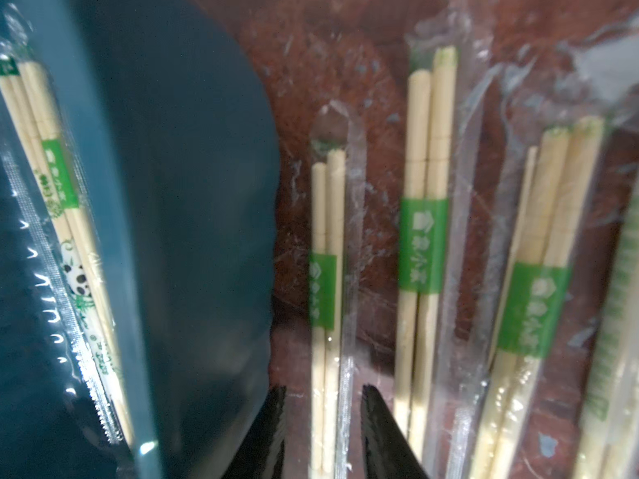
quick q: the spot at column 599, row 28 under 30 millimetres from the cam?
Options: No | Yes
No
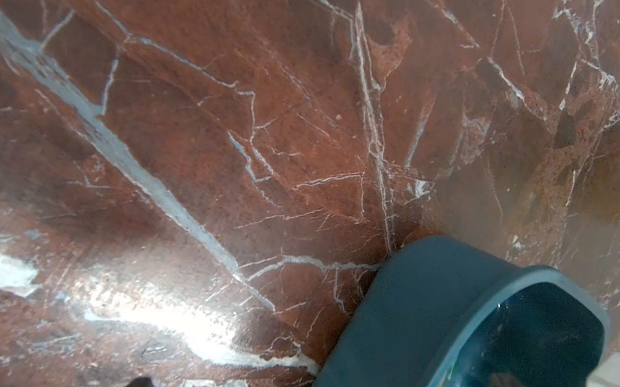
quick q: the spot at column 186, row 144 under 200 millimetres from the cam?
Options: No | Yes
Yes
